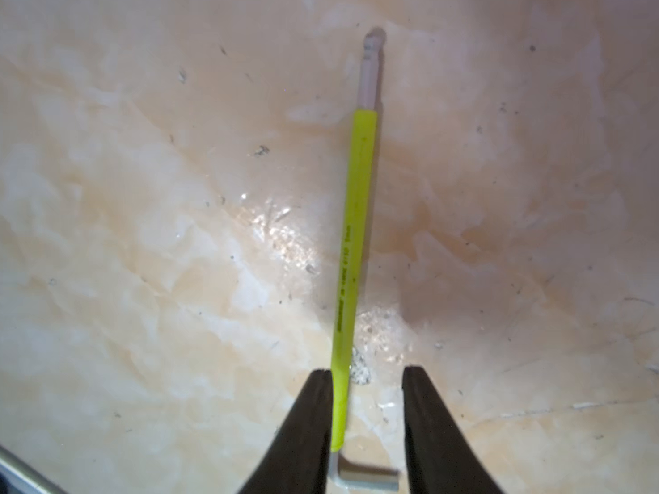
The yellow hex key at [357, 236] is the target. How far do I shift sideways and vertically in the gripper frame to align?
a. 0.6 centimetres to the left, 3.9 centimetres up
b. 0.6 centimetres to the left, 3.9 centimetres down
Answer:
a.
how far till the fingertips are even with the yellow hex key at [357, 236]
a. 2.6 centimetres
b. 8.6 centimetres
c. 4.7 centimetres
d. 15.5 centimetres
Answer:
a.
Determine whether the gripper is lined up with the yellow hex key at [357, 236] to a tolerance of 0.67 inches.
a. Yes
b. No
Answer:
b.
